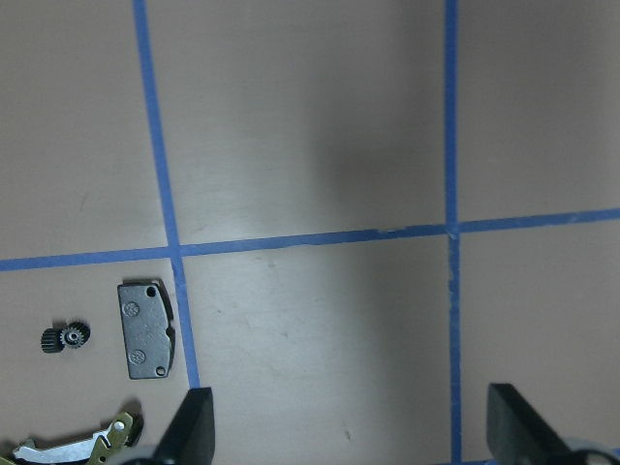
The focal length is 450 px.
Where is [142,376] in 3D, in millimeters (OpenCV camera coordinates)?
(-153, 128, 405)

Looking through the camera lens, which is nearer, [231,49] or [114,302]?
[231,49]

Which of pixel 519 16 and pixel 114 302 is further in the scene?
pixel 114 302

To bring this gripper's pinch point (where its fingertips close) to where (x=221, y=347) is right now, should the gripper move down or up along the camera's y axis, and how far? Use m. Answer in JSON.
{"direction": "down", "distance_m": 0.046}

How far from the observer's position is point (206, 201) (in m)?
0.382

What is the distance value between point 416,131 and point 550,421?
30.6 cm

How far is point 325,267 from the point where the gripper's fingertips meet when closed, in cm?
23.6

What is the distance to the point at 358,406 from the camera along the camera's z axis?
423 millimetres

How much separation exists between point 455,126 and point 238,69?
18.2 cm

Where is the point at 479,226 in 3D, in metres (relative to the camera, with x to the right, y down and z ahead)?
(0.143, -0.007, 0.387)

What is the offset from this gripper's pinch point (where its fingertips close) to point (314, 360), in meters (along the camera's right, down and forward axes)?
(-0.011, 0.059, 0.253)

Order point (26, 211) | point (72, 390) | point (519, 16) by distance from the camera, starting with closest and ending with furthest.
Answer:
point (519, 16), point (26, 211), point (72, 390)

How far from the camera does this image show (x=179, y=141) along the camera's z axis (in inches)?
14.63

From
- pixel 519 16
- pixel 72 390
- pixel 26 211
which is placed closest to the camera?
pixel 519 16

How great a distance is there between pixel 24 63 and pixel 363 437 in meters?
0.440

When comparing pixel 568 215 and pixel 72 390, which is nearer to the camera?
pixel 568 215

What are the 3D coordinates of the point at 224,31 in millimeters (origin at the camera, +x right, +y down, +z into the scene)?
(-70, -160, 354)

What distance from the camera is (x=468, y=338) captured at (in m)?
0.410

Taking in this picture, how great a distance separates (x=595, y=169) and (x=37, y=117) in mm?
465

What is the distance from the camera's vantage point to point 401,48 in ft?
1.171

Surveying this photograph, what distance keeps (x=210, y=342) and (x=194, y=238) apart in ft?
0.319

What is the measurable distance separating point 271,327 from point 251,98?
20.0 cm

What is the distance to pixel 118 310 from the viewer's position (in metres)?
0.402

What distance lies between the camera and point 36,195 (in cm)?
38.0

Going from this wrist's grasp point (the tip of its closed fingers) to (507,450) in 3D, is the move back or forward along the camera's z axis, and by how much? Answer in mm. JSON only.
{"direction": "back", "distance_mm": 30}

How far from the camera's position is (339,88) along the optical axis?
0.363 m

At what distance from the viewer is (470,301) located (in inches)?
15.83
